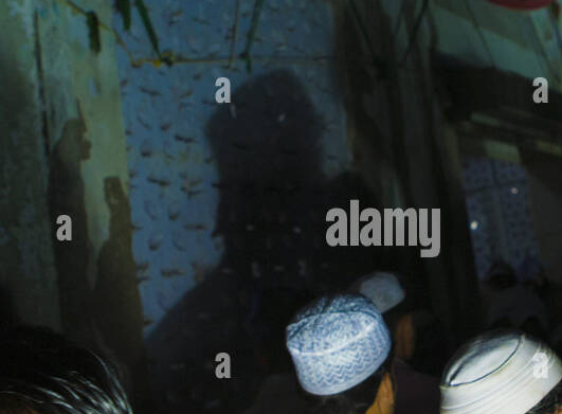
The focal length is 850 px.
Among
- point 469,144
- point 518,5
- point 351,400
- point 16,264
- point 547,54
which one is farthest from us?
point 547,54

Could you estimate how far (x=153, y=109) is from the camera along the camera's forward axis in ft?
15.5

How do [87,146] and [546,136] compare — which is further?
[546,136]

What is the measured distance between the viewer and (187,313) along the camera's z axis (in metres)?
4.59

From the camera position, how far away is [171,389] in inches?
172

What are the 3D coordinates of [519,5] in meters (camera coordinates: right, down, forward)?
(1.83, -1.54, 6.48)

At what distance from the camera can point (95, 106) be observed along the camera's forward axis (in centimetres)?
438

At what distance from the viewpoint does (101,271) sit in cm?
417

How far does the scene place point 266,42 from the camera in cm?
559

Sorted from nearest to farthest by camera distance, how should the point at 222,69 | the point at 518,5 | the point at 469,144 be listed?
the point at 222,69 < the point at 518,5 < the point at 469,144

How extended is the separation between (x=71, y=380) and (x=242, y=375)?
11.5 feet

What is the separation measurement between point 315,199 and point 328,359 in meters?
3.72

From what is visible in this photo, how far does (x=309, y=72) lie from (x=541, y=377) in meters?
4.43

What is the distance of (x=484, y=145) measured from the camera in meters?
7.90

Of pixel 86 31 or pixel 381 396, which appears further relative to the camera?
pixel 86 31

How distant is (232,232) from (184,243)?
0.42 m

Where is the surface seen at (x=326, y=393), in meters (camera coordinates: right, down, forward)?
(0.11, 0.45, 2.01)

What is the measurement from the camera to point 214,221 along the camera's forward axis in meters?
4.92

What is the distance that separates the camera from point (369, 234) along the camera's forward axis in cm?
629

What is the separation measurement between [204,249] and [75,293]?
0.93m

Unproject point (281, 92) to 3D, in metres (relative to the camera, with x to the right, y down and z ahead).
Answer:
(0.01, -0.73, 5.63)

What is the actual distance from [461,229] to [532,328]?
221cm

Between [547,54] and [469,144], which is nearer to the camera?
[469,144]
